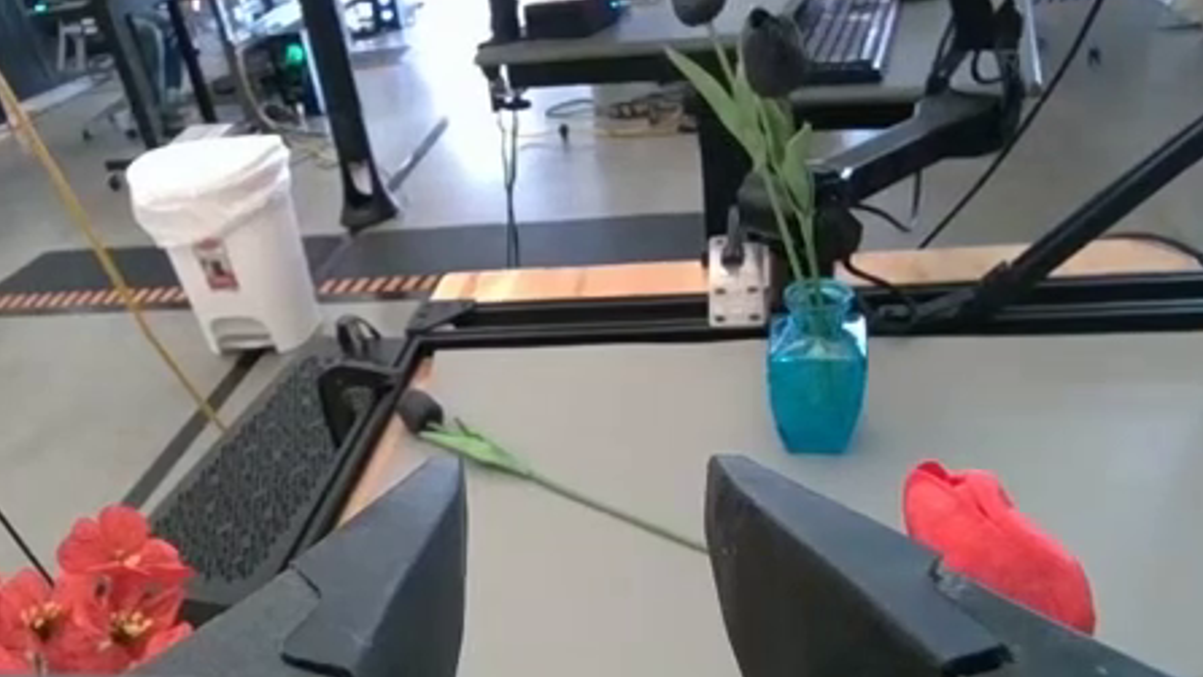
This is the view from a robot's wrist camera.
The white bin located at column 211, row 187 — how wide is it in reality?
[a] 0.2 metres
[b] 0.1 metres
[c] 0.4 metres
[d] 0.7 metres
[c] 0.4 metres
